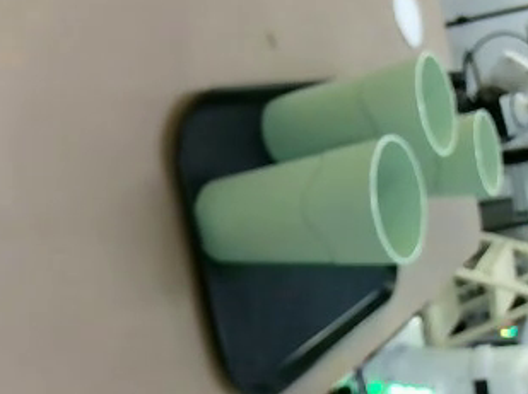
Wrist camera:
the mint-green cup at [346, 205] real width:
7 centimetres
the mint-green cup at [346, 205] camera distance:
39 centimetres
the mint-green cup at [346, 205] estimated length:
17 centimetres
